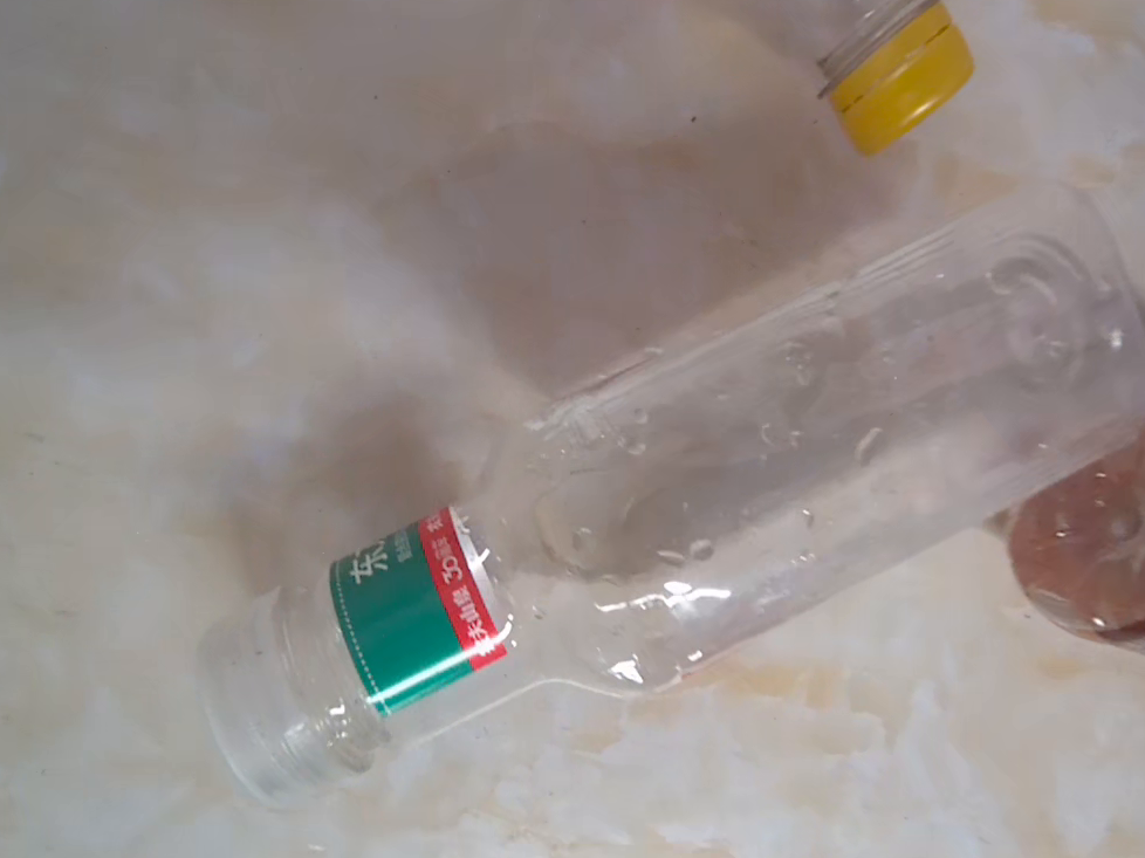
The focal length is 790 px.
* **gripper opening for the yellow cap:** 1.8 cm.
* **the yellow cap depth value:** 16.9 cm.
